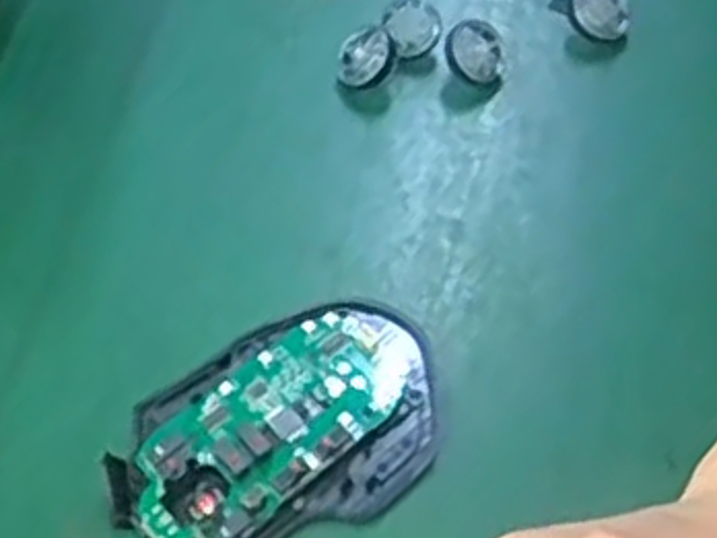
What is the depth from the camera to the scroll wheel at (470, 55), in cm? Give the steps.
Edge pixels: (477, 18), (477, 91)
Real size parallel to the image plane ~ 3.0 cm
Apparent size = 91 - 18 = 73 px
Focal length ~ 1190 px
Depth = focal length * real size / apparent size = 1190 * 3.0 / 73 = 48.9 cm
